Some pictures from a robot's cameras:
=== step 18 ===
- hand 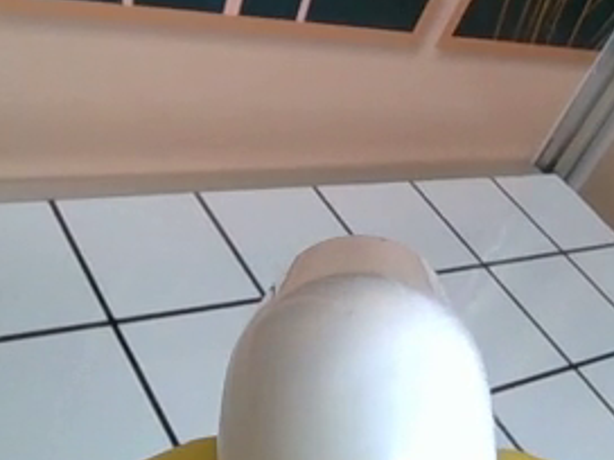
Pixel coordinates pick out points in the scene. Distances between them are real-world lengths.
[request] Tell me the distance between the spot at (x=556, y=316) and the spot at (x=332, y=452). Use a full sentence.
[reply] distance from the spot at (x=556, y=316) to the spot at (x=332, y=452) is roughly 0.611 metres
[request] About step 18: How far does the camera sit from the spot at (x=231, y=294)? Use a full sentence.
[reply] The estimated depth of the spot at (x=231, y=294) from the camera is 0.531 metres.
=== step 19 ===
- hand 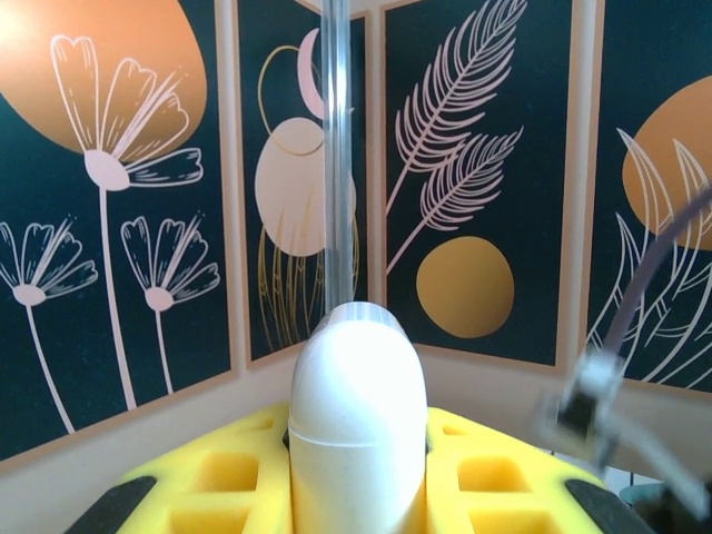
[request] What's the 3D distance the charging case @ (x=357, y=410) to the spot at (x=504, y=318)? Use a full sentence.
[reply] The distance of the charging case @ (x=357, y=410) from the spot at (x=504, y=318) is about 0.727 metres.
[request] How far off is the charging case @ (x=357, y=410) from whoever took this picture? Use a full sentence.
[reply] The distance from the camera to the charging case @ (x=357, y=410) is 0.061 metres.
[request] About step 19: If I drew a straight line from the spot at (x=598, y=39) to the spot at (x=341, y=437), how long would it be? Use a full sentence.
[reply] As the crow flies, the spot at (x=598, y=39) to the spot at (x=341, y=437) is 0.740 metres.
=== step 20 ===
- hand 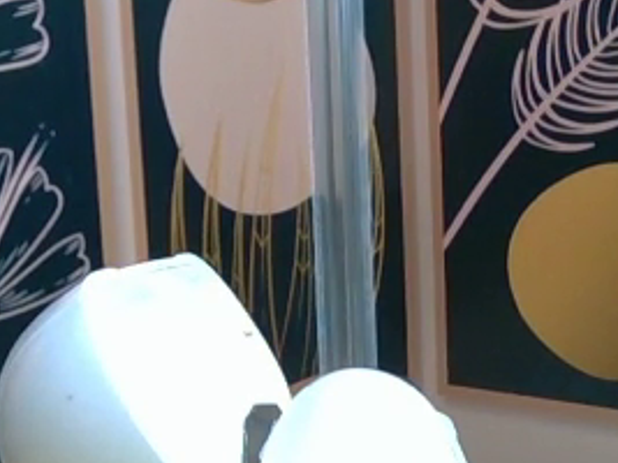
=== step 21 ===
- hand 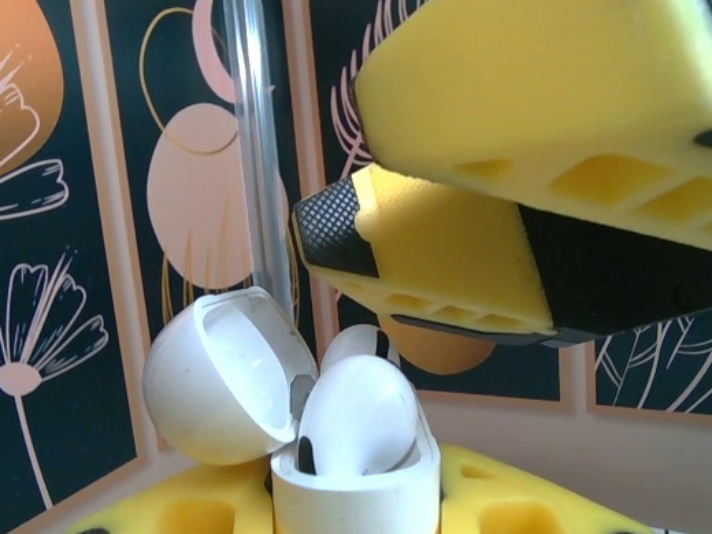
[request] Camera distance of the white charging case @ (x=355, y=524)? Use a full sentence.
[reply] From the lens, the white charging case @ (x=355, y=524) is about 0.057 metres away.
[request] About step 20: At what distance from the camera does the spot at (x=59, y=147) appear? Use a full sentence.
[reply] Seen from the camera, the spot at (x=59, y=147) lies at a depth of 0.638 metres.
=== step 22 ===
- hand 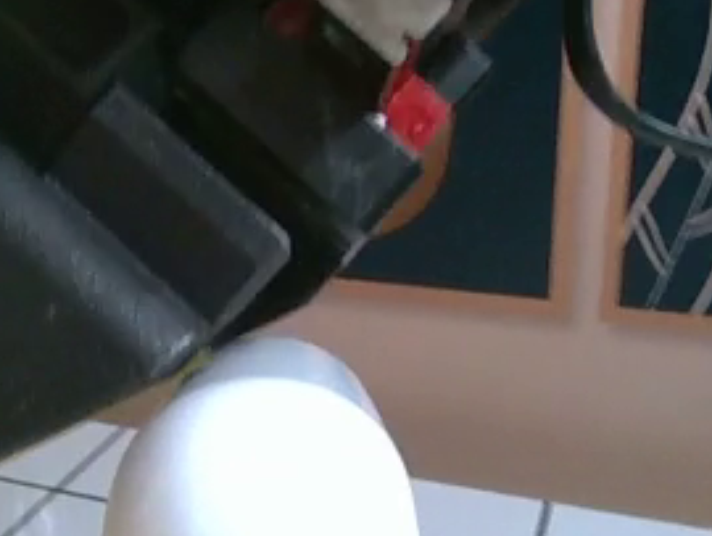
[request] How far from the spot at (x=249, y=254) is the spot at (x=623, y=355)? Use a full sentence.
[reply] The spot at (x=249, y=254) lies at a distance from the spot at (x=623, y=355) of about 0.636 metres.
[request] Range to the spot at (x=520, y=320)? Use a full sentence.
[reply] From the viewpoint of this photo, the spot at (x=520, y=320) is 0.707 metres away.
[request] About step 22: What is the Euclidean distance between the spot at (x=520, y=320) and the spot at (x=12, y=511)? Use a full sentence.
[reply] Measured point to point, the spot at (x=520, y=320) and the spot at (x=12, y=511) are 0.351 metres apart.
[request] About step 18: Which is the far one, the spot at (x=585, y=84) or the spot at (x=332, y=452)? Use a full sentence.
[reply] Between the spot at (x=585, y=84) and the spot at (x=332, y=452), the one lying at greater depth is the spot at (x=585, y=84).
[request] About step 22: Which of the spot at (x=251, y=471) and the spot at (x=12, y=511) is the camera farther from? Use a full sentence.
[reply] Of the two, the spot at (x=251, y=471) and the spot at (x=12, y=511), the farther is the spot at (x=12, y=511).
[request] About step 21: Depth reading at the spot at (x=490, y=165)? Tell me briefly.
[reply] The depth at the spot at (x=490, y=165) is 0.065 metres.
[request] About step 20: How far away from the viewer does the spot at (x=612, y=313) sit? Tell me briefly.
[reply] The depth at the spot at (x=612, y=313) is 0.743 metres.
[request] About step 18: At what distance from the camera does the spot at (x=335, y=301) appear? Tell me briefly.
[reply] The depth of the spot at (x=335, y=301) is 0.072 metres.
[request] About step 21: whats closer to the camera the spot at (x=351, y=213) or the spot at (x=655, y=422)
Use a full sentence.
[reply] Of the spot at (x=351, y=213) and the spot at (x=655, y=422), the camera is closer to the spot at (x=351, y=213).
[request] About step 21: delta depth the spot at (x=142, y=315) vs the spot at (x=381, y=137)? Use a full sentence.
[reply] How much farther the spot at (x=142, y=315) is than the spot at (x=381, y=137) from the camera: 0.560 metres.
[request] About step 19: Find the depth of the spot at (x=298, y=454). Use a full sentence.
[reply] Judging by eye, the spot at (x=298, y=454) is 0.064 metres from the camera.
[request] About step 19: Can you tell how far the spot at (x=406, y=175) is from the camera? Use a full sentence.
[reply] The z-distance from the camera to the spot at (x=406, y=175) is 0.806 metres.
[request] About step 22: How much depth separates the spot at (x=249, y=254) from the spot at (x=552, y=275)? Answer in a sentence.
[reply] The distance from the camera to the spot at (x=552, y=275) minus the distance to the spot at (x=249, y=254) comes out to 0.607 metres.
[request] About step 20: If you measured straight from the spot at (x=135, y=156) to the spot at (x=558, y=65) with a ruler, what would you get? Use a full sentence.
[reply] The distance of the spot at (x=135, y=156) from the spot at (x=558, y=65) is about 0.348 metres.
